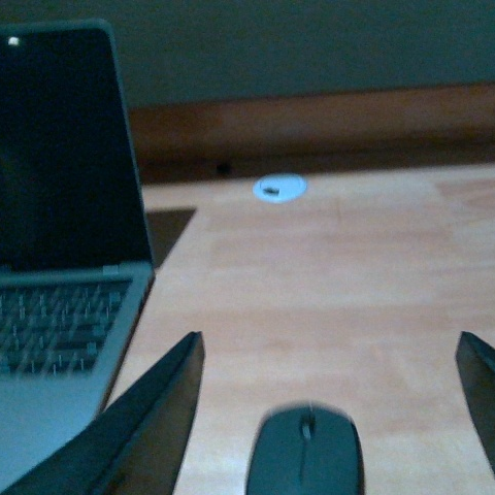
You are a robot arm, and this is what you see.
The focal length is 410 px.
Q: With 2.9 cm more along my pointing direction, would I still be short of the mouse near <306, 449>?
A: yes
